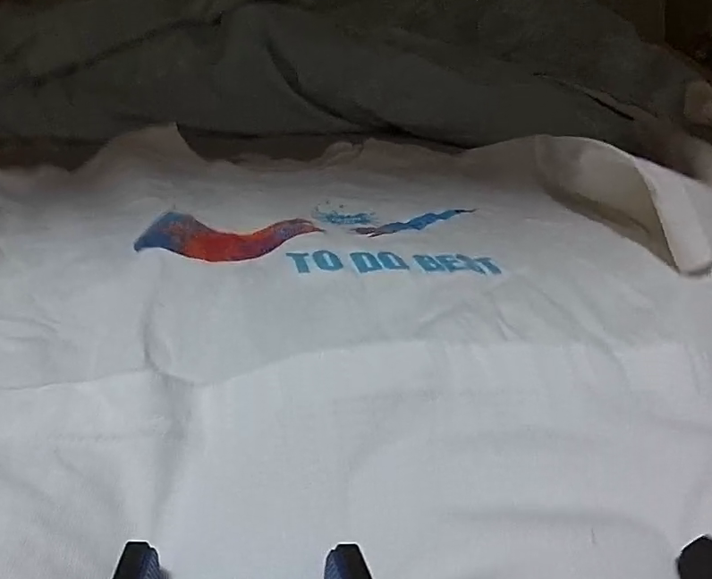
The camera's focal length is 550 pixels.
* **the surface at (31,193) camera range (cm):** 30.3
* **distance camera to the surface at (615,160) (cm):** 32.6
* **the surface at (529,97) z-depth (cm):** 54.4
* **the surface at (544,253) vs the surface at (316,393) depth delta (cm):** 15.2
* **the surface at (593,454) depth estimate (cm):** 14.3
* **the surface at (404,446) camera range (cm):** 13.3
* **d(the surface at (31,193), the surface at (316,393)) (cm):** 26.4
